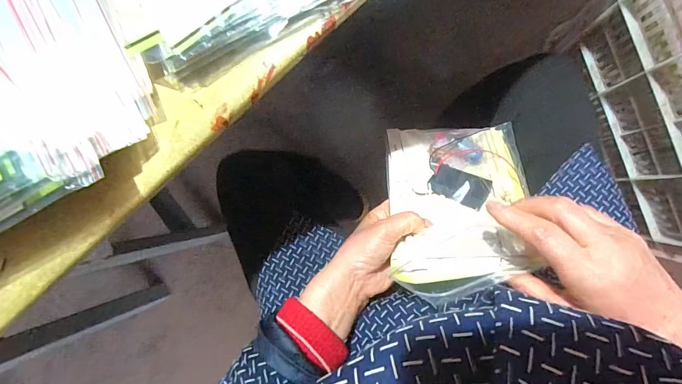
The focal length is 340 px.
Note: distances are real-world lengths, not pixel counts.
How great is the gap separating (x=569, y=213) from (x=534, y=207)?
0.87 inches

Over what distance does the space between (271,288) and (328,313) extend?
0.14m

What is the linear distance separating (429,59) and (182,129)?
822 mm

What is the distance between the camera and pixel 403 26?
902 millimetres

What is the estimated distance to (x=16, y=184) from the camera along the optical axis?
8.36 inches

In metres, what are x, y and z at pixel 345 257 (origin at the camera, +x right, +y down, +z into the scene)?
(0.005, 0.063, 0.332)

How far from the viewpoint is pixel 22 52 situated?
224mm

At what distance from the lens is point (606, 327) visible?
0.15m

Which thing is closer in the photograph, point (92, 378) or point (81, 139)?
point (81, 139)

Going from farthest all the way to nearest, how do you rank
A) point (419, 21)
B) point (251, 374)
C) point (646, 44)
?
1. point (419, 21)
2. point (646, 44)
3. point (251, 374)

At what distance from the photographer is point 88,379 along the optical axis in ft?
3.28

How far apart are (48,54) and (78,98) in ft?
0.11

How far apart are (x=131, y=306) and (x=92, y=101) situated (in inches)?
38.77

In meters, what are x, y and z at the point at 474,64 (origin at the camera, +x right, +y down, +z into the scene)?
(0.362, -0.347, 0.935)

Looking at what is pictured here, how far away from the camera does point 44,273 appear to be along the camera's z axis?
281 millimetres

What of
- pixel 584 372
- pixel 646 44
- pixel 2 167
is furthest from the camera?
pixel 646 44

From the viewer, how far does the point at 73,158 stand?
228 mm

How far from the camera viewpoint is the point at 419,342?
0.513 ft

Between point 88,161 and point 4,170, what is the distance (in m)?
0.04

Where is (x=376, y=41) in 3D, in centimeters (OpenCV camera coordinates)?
(9.4, -40.0, 91.8)

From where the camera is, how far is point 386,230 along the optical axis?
1.072 ft

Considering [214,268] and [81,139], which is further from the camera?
[214,268]

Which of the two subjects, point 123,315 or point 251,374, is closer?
point 251,374
